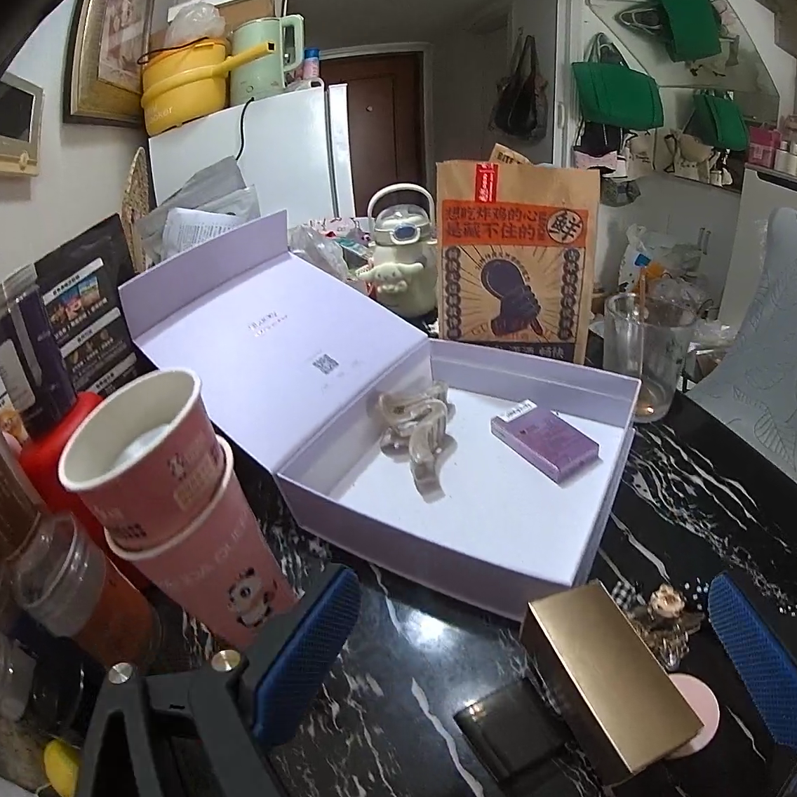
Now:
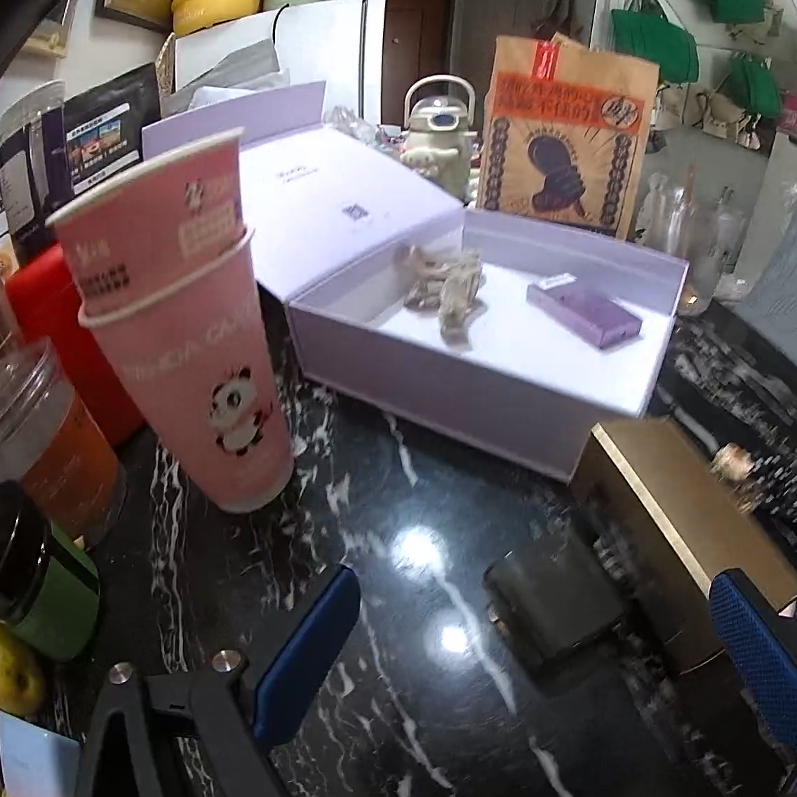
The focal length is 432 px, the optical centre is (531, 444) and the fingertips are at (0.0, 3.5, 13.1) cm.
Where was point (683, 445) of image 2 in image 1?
[613, 601]
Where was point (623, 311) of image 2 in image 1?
[580, 437]
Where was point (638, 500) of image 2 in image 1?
[563, 667]
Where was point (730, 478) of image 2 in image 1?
[664, 617]
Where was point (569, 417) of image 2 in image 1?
[519, 583]
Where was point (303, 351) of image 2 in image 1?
[295, 509]
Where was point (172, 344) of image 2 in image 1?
[190, 568]
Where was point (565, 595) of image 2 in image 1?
[514, 732]
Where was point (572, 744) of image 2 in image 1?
out of view
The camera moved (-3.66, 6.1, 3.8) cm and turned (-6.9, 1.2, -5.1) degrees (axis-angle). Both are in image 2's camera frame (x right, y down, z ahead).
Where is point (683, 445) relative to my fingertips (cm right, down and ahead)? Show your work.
Match in image 1: (613, 601)
Lens distortion: too large to triangulate
Estimated depth ~ 17.6 cm
Right of the camera ~ 6.5 cm
Down from the camera ~ 0.0 cm
Offset = (right, down, depth) - fingertips = (6.5, 0.0, 17.6) - (0.0, 3.5, 13.1) = (6.5, -3.5, 4.5) cm
If I closed now, would that point be between the fingertips? no
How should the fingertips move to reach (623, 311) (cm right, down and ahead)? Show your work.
Match in image 1: (580, 437)
Lens distortion: too large to triangulate
Estimated depth ~ 33.1 cm
Right of the camera ~ 7.4 cm
Down from the camera ~ -10.7 cm
Offset = (right, down, depth) - fingertips = (7.4, -10.7, 33.1) - (0.0, 3.5, 13.1) = (7.4, -14.2, 20.0) cm
If I closed now, would that point be between the fingertips? no
